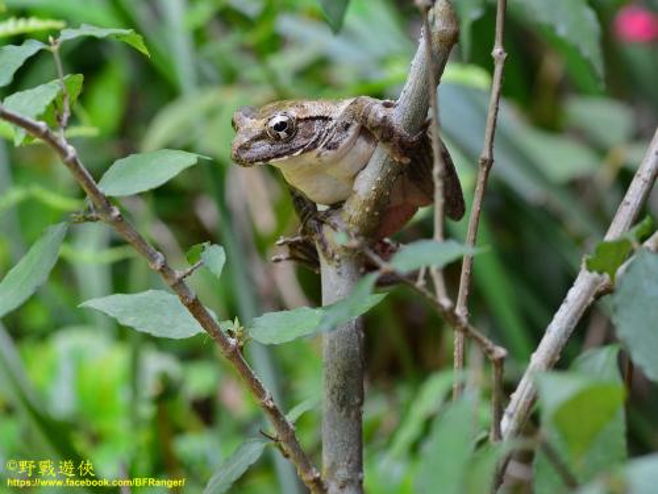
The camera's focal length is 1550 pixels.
Work out how far the leafy foliage @ (149, 312) is from the camera's viewpoint. I need it in centimetres. Format: JSON
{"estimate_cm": 39.8}
Let me know the depth of the thin twig @ (441, 308). I need it in centimetres. Format: JSON
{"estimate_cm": 34.8}
Can you tell how far the green leaf @ (315, 316) is from the camera? I need it in centimetres. Format: JSON
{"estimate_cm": 38.8}
What's the distance between the thin twig @ (441, 308) and the surface at (420, 183)? I need it in centimetres. Format: JSON
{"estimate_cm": 12.8}
Which one is more distant from the lens: the surface at (32, 103) or the surface at (305, 170)? Format: JSON
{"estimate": "surface at (305, 170)"}
If you measured straight from the green leaf @ (315, 316) to the surface at (92, 198) with a ruler, what would you get? I need it in centimetres. Format: JSON
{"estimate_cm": 6.3}
